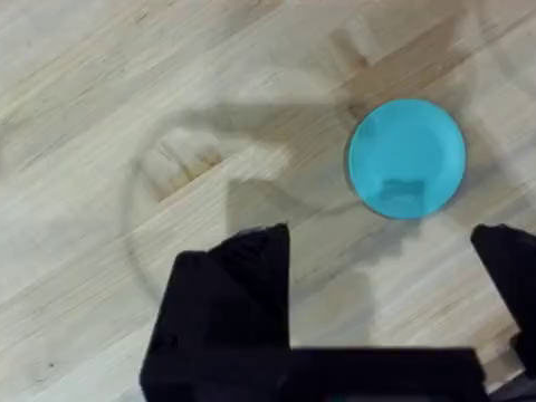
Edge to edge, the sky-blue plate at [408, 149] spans 11.5cm.
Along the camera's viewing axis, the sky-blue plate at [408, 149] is 39.5cm out.
